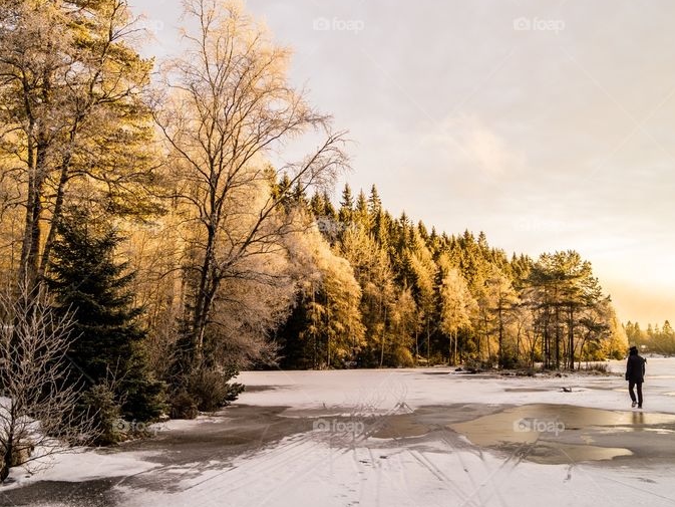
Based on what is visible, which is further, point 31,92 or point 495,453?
point 31,92

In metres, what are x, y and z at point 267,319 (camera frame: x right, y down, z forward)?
(-2.96, 2.77, 20.87)

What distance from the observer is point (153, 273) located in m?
19.5

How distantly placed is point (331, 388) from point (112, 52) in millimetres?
18883

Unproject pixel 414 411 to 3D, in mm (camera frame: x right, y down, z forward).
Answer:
(2565, 5262, 16874)

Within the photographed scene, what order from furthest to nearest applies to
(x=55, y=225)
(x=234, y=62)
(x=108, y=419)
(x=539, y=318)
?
(x=539, y=318), (x=234, y=62), (x=55, y=225), (x=108, y=419)

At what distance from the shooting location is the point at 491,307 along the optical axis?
62462 millimetres

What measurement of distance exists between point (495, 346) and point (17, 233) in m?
68.2

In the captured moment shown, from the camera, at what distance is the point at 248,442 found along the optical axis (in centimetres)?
1136

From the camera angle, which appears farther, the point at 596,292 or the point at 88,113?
the point at 596,292

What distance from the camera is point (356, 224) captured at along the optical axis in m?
60.2

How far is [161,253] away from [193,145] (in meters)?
9.02

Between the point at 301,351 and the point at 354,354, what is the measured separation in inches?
305

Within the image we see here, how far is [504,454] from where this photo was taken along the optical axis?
1007 centimetres

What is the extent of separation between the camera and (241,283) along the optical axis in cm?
2866

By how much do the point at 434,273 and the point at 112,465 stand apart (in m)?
59.7

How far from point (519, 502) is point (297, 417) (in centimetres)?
926

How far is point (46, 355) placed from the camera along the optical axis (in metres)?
8.08

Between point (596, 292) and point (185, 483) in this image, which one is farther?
point (596, 292)

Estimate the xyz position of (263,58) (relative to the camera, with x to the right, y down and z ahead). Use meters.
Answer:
(-2.79, -7.29, 18.51)

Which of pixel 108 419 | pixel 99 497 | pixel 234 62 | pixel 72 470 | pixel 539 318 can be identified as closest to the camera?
pixel 99 497

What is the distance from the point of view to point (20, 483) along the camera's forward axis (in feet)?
25.9

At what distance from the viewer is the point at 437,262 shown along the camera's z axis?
68.6 meters
